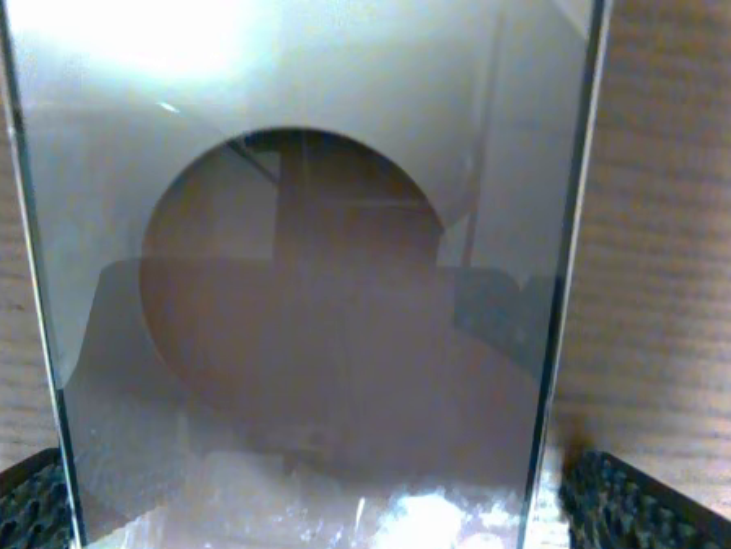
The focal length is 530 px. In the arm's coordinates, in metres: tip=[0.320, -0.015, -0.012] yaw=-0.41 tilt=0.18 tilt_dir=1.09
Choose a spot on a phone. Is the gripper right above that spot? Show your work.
Phone: pixel (300, 162)
Where the gripper would land: (322, 480)
Offset right in the image ~ -0.003 m
Offset up in the image ~ 0.055 m
Image right, in the arm's axes = (cos(yaw), sin(yaw)) = (cos(-0.41), sin(-0.41)) = (0.917, -0.399)
Image up, in the arm's axes = (-sin(yaw), cos(yaw)) = (0.399, 0.917)
Move = offset right * image right + offset up * image up = -0.003 * (0.917, -0.399) + 0.055 * (0.399, 0.917) = (0.019, 0.052) m
Goal = tip + move = (0.320, -0.015) + (0.019, 0.052) = (0.339, 0.037) m
Distance to move = sqrt(0.019**2 + 0.052**2) = 0.055 m
Lined up (within 0.02 m)? 0.055 >= 0.02, so no
